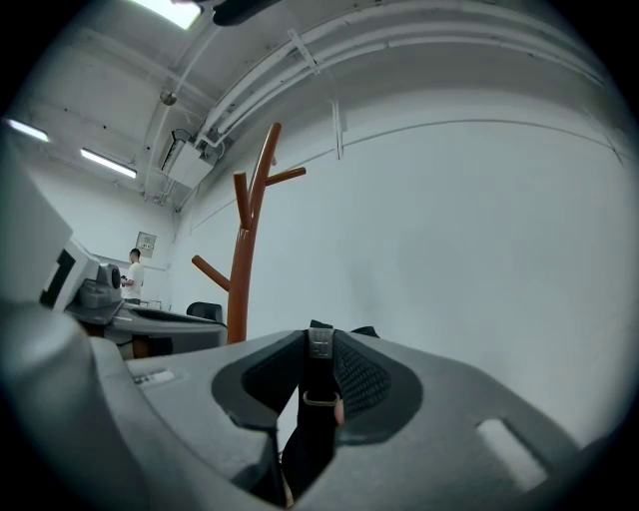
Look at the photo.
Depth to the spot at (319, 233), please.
71.6 cm
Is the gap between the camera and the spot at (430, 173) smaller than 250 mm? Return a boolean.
False
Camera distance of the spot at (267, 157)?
27.7 cm
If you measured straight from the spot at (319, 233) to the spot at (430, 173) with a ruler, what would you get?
57.6 cm
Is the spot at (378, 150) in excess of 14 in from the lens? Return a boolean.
True
